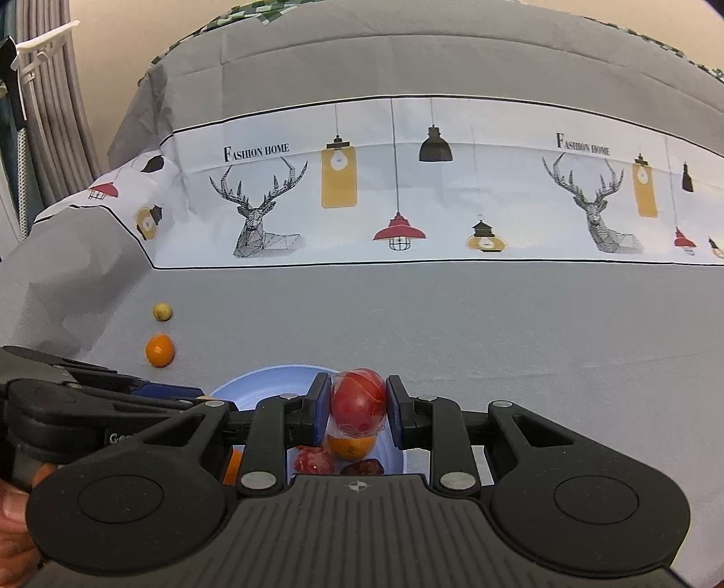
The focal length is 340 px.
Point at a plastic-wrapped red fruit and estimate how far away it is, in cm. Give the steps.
Position in the image: (358, 407)
Edge pixels: (358, 368), (358, 437)
Size in the image = 437 − 368 = 69 px
Real size ≈ 2.8 cm
Depth = focal length × real size / size in the image = 340 × 2.8 / 69 = 13.8 cm
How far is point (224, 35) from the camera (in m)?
0.47
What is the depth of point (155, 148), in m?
0.63
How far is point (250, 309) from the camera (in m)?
0.43
